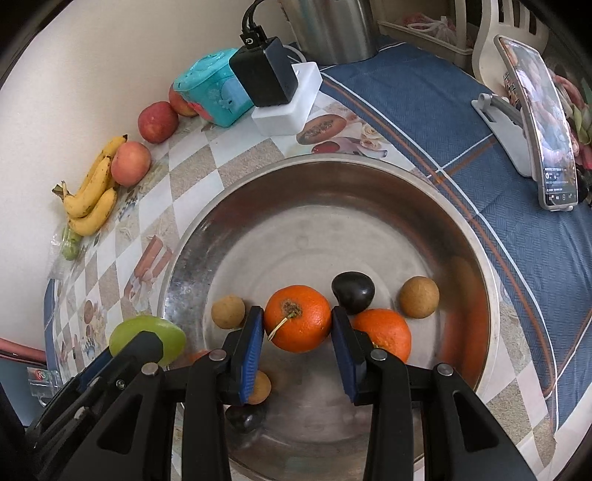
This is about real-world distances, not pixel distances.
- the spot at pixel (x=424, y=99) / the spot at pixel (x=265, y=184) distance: 0.200 meters
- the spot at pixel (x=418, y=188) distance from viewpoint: 0.119 meters
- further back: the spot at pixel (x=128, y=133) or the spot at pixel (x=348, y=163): The spot at pixel (x=128, y=133)
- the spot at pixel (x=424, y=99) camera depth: 0.173 meters
